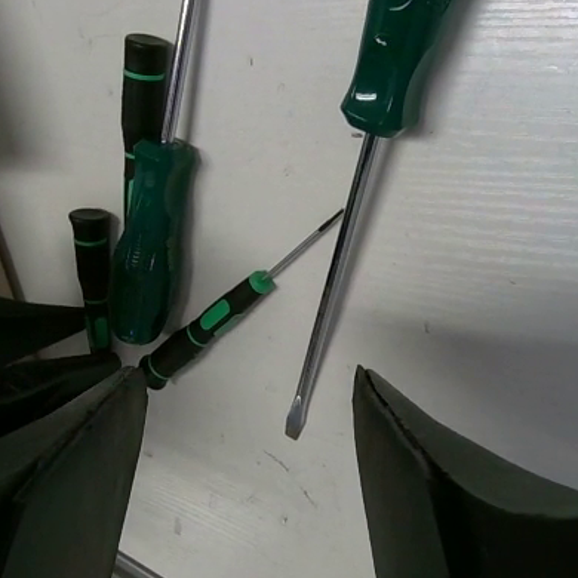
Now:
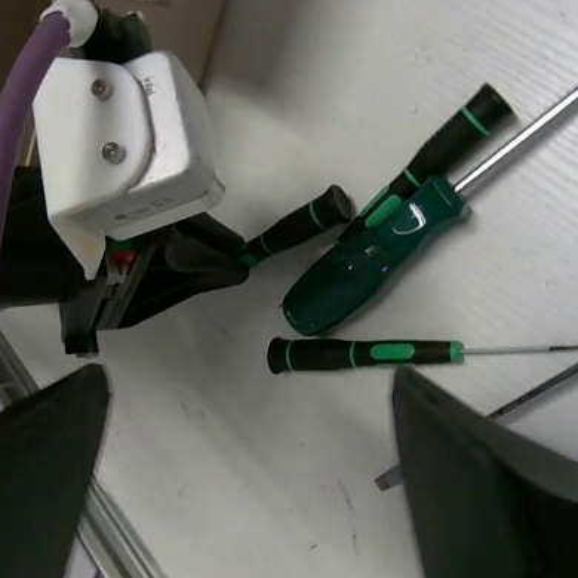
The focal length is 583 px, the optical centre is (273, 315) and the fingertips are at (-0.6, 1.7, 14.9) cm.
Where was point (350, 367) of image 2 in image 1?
[201, 349]
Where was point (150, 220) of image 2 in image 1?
out of view
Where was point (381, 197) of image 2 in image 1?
[126, 188]
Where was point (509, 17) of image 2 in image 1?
out of view
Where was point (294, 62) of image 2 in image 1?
[16, 115]
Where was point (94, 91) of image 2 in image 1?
out of view
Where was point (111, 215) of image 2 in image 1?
out of view
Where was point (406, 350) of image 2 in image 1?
[223, 307]
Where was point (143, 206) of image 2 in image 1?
out of view
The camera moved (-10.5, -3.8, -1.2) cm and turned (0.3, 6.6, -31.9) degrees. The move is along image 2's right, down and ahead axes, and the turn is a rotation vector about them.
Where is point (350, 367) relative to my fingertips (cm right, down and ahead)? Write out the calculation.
Same point in image 1: (201, 349)
Lens distortion: small
Without the rotation = (201, 349) rotated by (-0.3, -6.6, 31.9) degrees = (127, 290)
Shift in x = 127 − 350 = -223 px
Pixels from centre = 127 − 273 = -146 px
Depth = (focal length × move right − pixels from centre × move ahead) ÷ shift = (583 × (-10.5) − (-146) × (-1.2)) ÷ (-223) = (-6121.5 − 175.2) ÷ (-223) = -6296.7 ÷ (-223) = 28.2 cm
Right of the camera = (x − centre x) × depth ÷ focal length = (350 − 273) × 28.2 ÷ 583 = 3.7 cm
Down from the camera = (y − centre y) × depth ÷ focal length = (367 − 315) × 28.2 ÷ 583 = 2.5 cm
Offset = (right, down, depth) − fingertips = (3.7, 2.5, 28.2) − (-0.6, 1.7, 14.9) = (4.3, 0.8, 13.3) cm
Between the fingers? no
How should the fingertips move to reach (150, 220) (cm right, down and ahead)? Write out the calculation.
Same point in image 1: out of view, so can't triangulate
Depth by eye ≈ 17.7 cm
Right of the camera = (x − centre x) × depth ÷ focal length = (150 − 273) × 17.7 ÷ 583 = -3.7 cm
Down from the camera = (y − centre y) × depth ÷ focal length = (220 − 315) × 17.7 ÷ 583 = -2.9 cm
Offset = (right, down, depth) − fingertips = (-3.7, -2.9, 17.7) − (-0.6, 1.7, 14.9) = (-3.1, -4.6, 2.8) cm
Between the fingers? no
